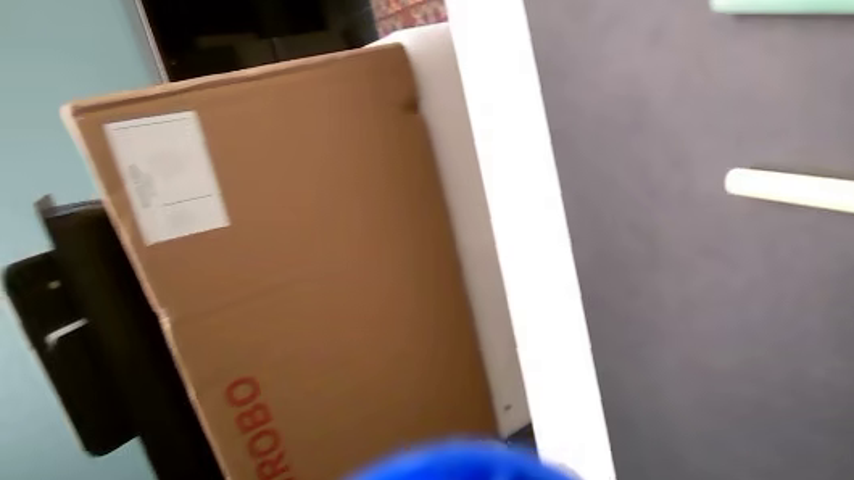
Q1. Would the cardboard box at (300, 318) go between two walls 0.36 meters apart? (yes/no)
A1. yes

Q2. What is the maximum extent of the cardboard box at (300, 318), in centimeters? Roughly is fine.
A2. about 33 centimeters

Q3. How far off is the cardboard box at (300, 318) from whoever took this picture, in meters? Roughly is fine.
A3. about 0.42 meters

